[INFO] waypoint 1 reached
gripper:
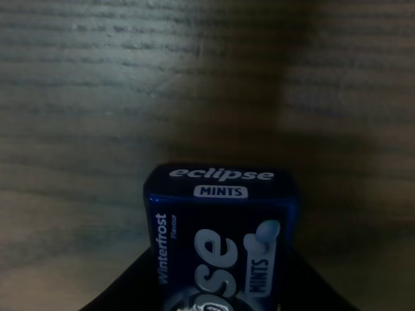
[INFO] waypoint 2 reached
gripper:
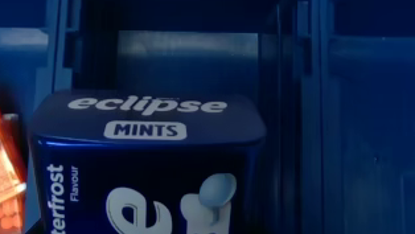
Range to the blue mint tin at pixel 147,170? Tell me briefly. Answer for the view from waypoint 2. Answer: It's about 6.3 centimeters away.
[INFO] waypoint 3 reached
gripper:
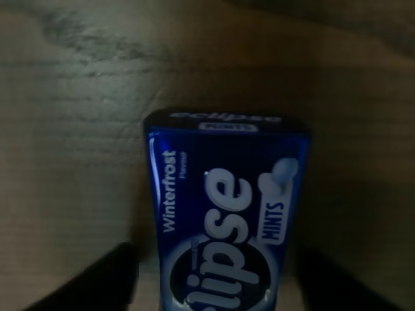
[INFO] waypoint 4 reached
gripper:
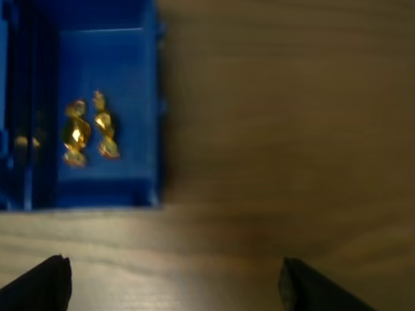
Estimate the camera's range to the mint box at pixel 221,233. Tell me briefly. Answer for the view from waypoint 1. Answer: Its depth is about 6.5 centimeters.
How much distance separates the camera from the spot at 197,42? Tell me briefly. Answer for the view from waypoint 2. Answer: Estimated at 24.1 centimeters.
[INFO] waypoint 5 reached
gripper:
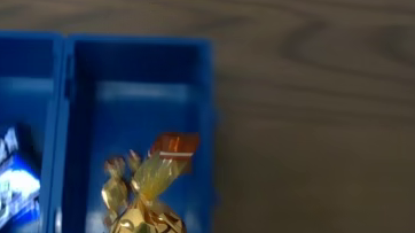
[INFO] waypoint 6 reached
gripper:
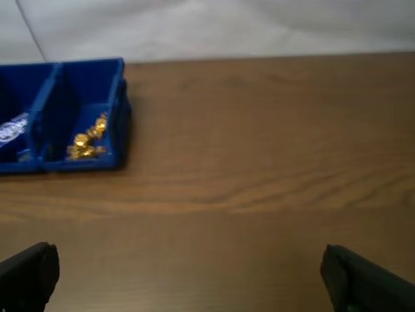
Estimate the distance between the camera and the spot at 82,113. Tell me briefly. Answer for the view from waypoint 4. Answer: 26.3 centimeters, roughly.
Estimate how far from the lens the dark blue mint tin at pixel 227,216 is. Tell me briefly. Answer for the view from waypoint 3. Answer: That's 7.1 centimeters.
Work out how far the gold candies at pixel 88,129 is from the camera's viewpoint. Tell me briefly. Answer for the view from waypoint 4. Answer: Depth: 26.1 centimeters.
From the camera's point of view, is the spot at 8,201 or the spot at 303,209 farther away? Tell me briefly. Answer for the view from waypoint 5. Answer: The farther one is the spot at 303,209.
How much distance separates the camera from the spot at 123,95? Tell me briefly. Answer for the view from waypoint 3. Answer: It's about 8.3 centimeters away.
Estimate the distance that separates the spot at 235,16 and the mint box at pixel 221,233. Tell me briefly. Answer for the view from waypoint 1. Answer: The distance is about 5.5 centimeters.
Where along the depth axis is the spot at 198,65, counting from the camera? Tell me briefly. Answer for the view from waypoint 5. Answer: Approximately 26.4 centimeters.
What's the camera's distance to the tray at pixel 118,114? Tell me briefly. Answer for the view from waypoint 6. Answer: I'd estimate 37.3 centimeters.
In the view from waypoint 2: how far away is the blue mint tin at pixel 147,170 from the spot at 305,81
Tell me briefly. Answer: approx 11.3 centimeters
